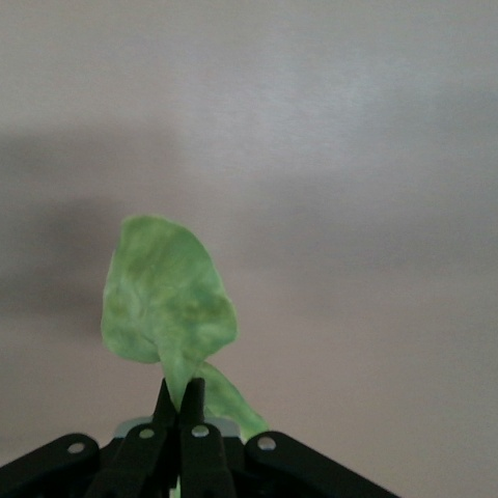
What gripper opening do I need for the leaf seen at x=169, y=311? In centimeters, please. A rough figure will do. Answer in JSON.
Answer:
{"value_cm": 6}
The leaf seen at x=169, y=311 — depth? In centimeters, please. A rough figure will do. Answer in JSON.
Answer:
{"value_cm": 15}
